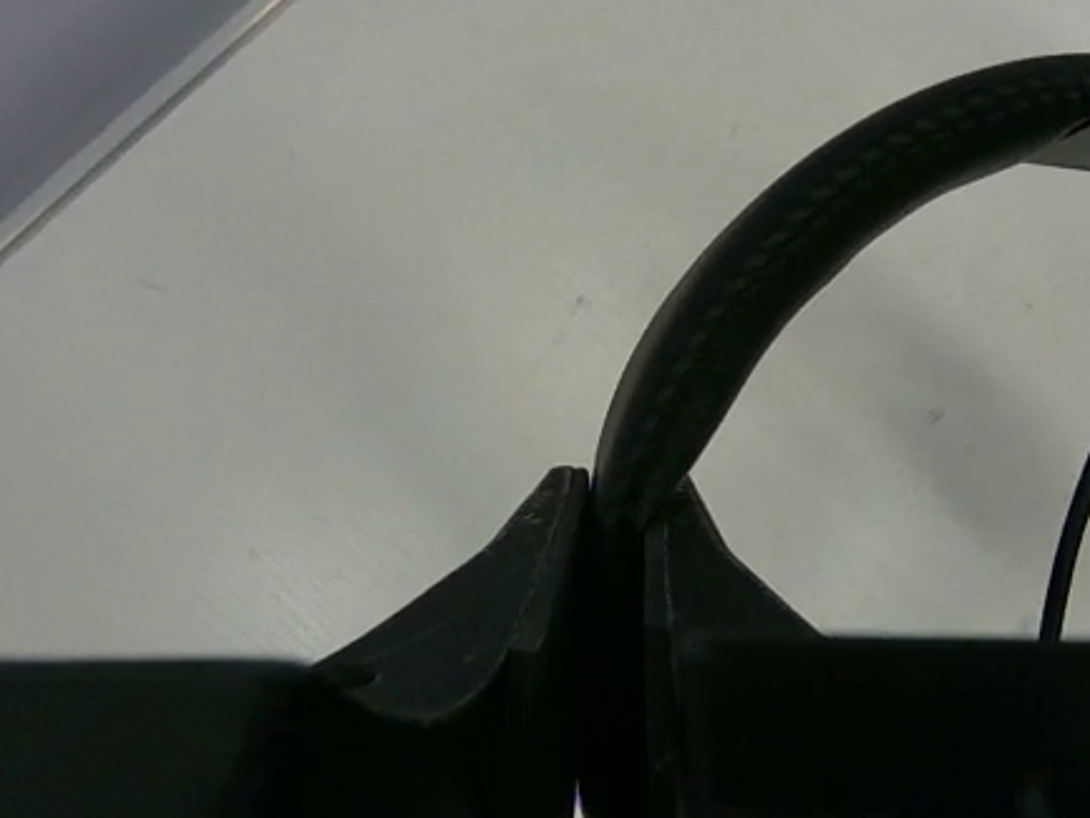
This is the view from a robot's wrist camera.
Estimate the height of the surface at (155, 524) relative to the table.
0.0 centimeters

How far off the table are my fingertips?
23.0 centimeters

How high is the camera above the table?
38.0 centimeters

